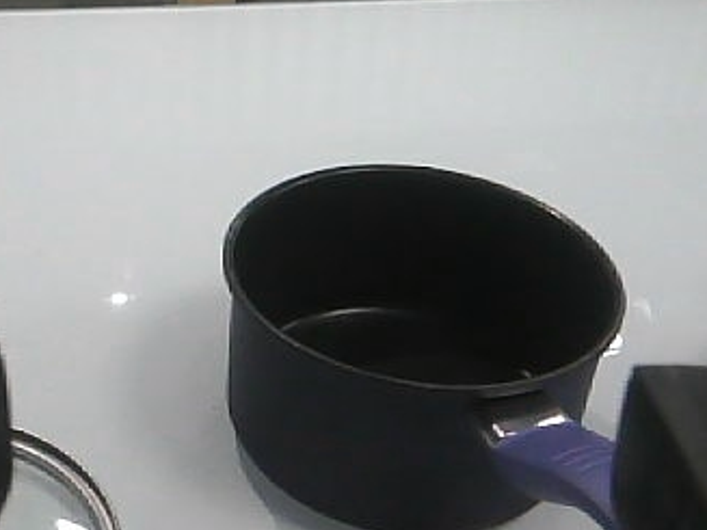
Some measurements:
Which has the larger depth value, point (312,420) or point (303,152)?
Probably point (303,152).
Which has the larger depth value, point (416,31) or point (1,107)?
Probably point (416,31).
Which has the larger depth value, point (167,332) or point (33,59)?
Probably point (33,59).
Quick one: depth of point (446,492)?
16.4 inches from the camera.
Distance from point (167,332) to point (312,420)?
~5.8 inches
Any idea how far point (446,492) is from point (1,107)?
Close to 18.3 inches.
